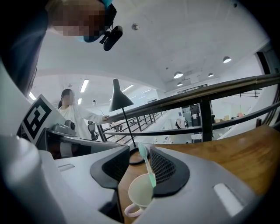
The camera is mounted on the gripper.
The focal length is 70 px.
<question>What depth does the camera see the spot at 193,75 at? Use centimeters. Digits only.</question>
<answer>409</answer>
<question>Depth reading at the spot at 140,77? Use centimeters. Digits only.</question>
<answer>271</answer>
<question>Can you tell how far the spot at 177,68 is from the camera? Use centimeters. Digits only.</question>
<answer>393</answer>
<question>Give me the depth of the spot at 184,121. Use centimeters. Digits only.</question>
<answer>610</answer>
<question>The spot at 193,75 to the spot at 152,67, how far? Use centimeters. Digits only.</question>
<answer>364</answer>
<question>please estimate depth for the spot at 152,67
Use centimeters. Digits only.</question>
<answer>350</answer>
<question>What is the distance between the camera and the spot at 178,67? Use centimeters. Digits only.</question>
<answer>371</answer>
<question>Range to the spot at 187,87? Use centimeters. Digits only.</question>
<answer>513</answer>
